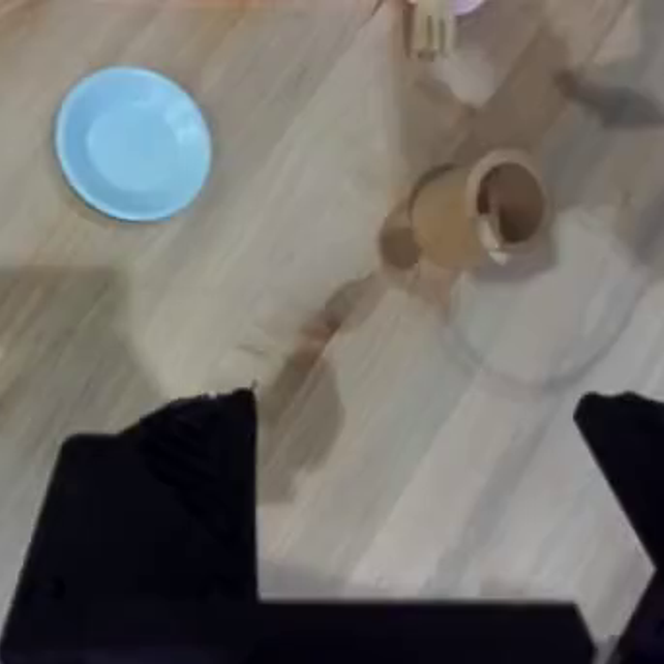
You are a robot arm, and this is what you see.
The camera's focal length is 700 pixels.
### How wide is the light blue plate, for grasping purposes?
roughly 3.2 in

